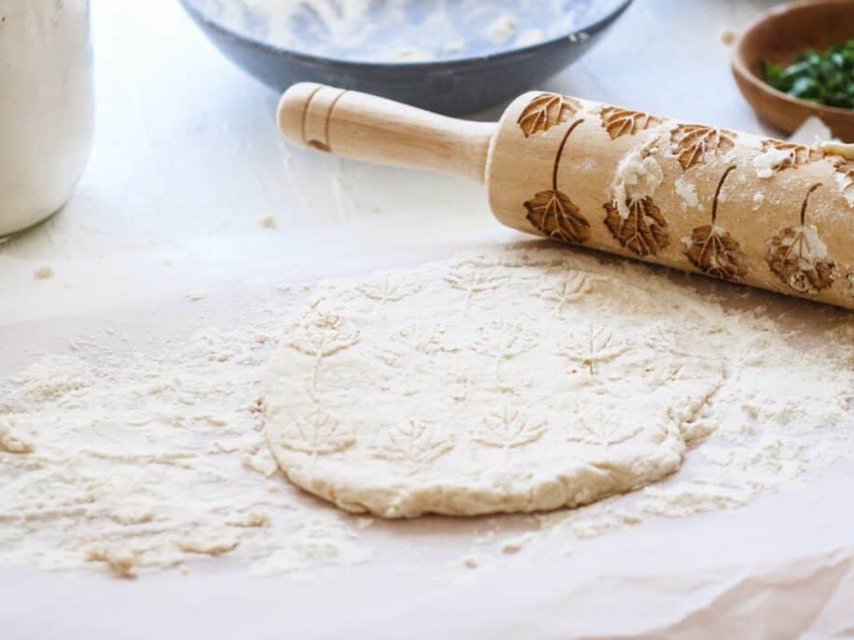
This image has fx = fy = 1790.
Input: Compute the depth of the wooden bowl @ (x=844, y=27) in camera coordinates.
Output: 33.6 inches
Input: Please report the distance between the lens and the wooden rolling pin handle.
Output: 27.6 inches
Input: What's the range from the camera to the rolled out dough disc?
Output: 24.9 inches
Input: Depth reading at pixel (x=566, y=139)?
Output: 26.7 inches
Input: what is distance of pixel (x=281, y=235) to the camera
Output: 29.3 inches
